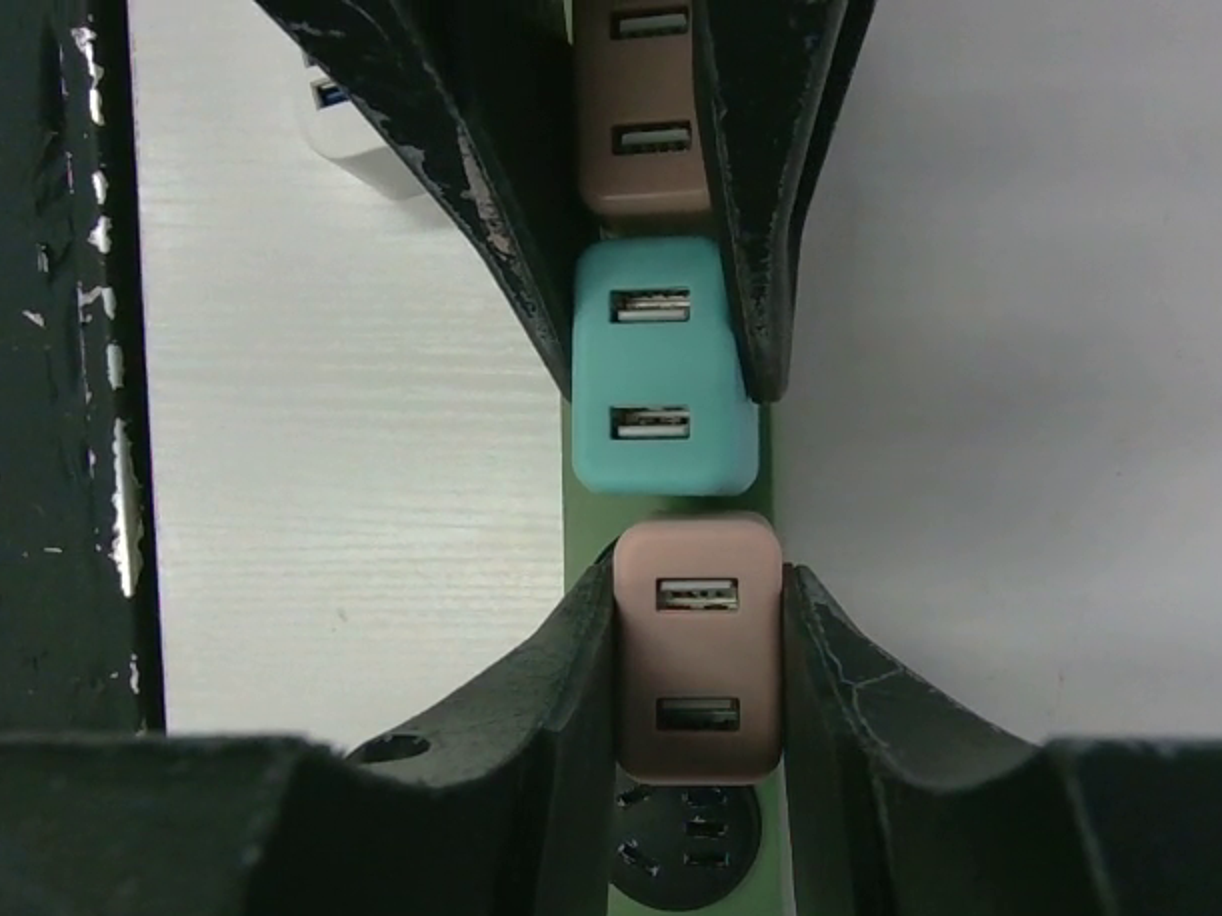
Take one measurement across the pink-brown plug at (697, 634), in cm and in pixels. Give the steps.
Physical size ≈ 3.9 cm
Edge pixels: (697, 519), (697, 783)
Size in the image = 783 - 519 = 264 px
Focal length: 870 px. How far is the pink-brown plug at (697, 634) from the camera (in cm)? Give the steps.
Distance from the camera = focal length · physical size / size in the image = 870 · 3.9 / 264 = 12.9 cm
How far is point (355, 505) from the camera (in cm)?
22.5
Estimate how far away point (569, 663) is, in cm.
9.8
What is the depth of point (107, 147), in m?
0.223
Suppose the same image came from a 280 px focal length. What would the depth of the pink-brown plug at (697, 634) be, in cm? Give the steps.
Distance from the camera = focal length · physical size / size in the image = 280 · 3.9 / 264 = 4.1 cm
